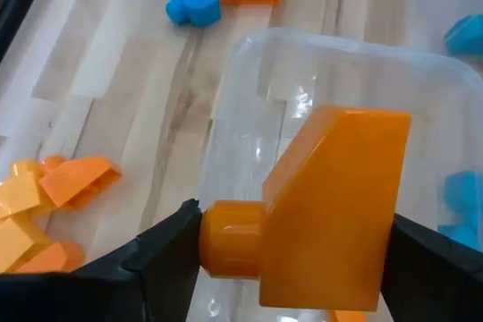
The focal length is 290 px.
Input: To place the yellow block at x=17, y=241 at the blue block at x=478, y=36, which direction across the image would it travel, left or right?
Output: right
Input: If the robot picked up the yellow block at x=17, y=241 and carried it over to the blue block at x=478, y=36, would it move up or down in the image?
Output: up
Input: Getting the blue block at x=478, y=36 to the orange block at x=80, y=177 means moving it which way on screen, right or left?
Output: left
